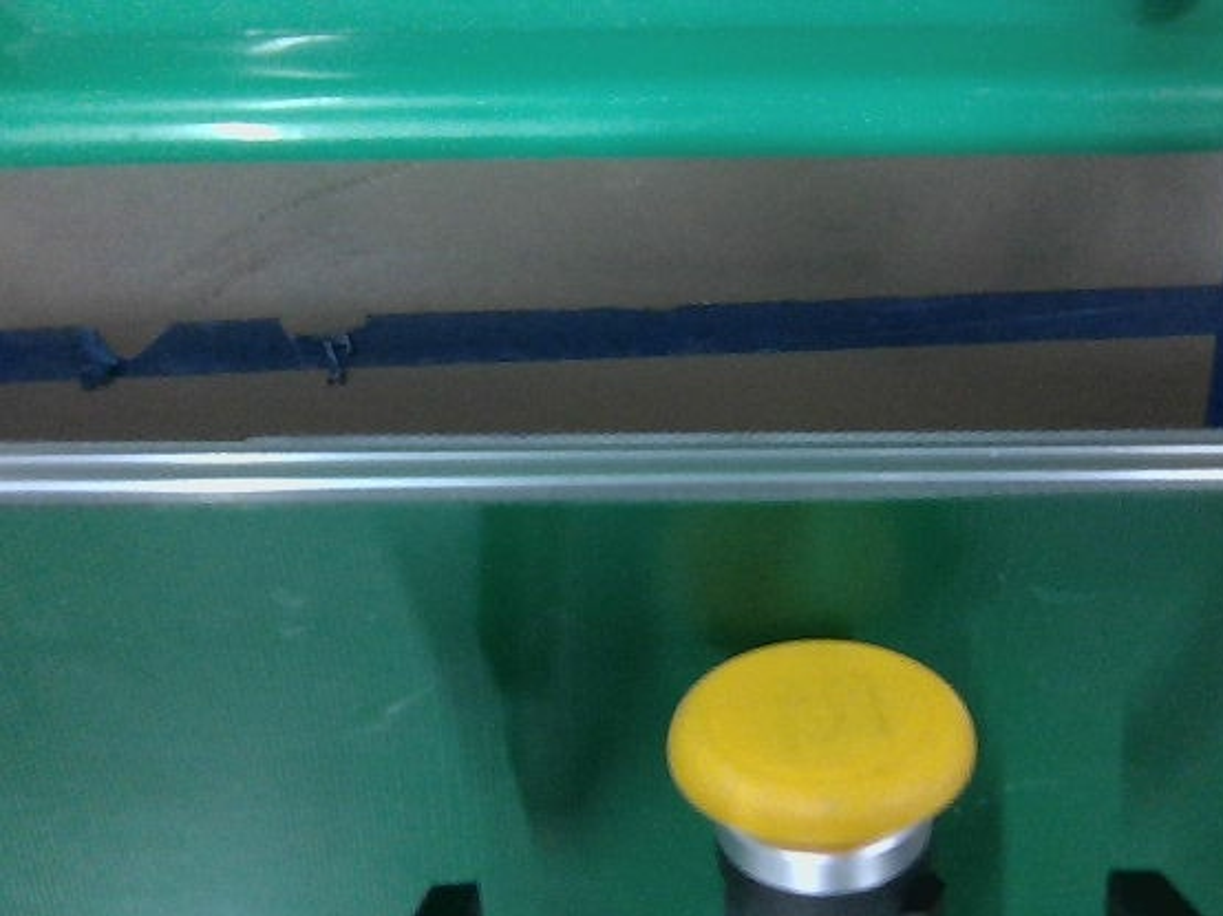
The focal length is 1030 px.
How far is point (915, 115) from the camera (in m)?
0.160
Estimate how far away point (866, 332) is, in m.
0.204
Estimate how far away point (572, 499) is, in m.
0.142
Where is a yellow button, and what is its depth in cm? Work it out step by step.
Pixel: (811, 744)
Edge pixels: (670, 746), (974, 746)
Apparent size = 974 − 670 = 304 px
Physical size ≈ 4.2 cm
Depth = focal length × physical size ÷ apparent size = 1030 × 4.2 ÷ 304 = 14.2 cm
